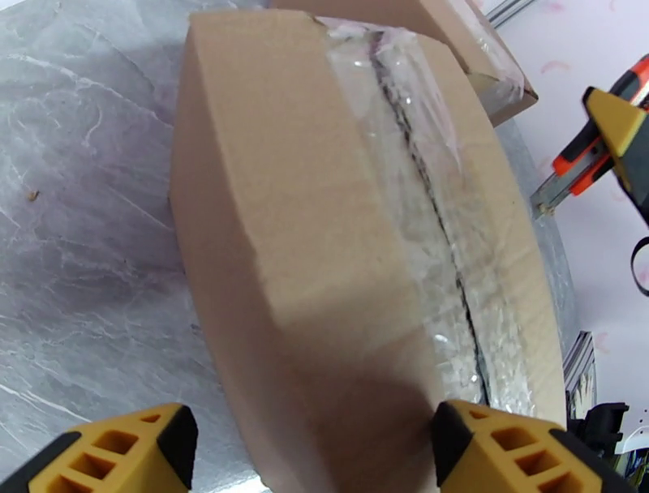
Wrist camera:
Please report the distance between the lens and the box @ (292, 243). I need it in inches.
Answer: It's about 3.4 in away.
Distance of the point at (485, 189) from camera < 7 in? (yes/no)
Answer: yes
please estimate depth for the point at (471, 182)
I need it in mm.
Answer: About 121 mm.
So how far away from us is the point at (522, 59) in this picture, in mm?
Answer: About 542 mm from the camera.
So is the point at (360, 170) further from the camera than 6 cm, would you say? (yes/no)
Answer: yes
